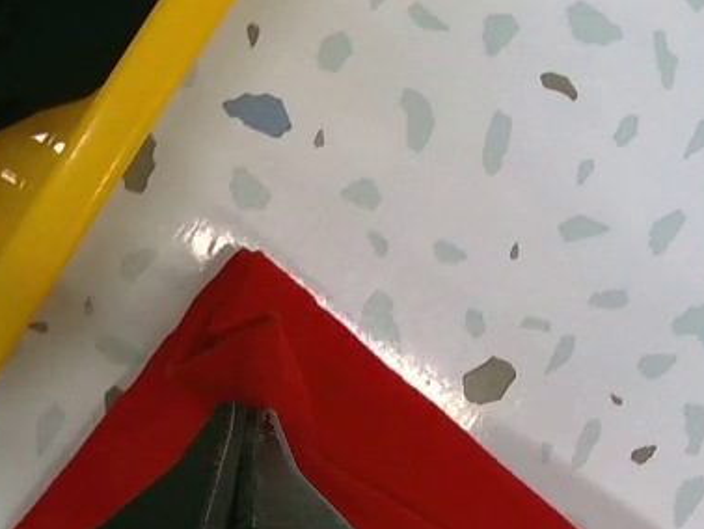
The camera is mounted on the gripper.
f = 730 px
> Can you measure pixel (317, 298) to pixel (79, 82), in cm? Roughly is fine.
9cm
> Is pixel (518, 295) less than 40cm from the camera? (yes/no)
Yes
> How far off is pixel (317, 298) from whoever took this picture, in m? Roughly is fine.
0.21m
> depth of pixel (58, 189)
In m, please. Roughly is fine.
0.13m
